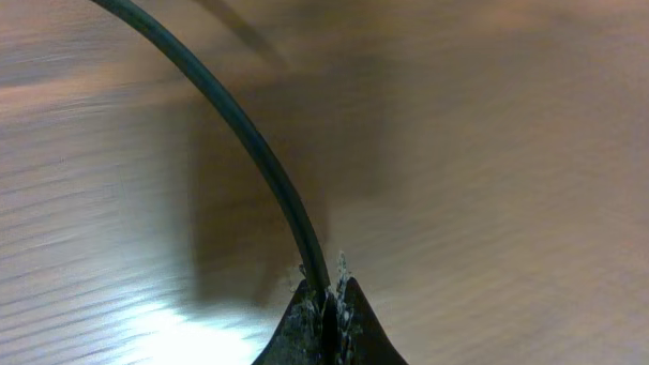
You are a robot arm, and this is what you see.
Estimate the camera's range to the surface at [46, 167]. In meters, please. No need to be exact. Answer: about 0.10 m
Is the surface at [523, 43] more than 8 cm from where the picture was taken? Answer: yes
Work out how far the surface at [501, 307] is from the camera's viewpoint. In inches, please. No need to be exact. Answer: about 5 in
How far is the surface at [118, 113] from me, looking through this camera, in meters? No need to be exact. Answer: about 0.10 m
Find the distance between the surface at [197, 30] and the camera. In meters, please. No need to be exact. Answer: about 0.11 m
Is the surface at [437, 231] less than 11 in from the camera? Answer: yes
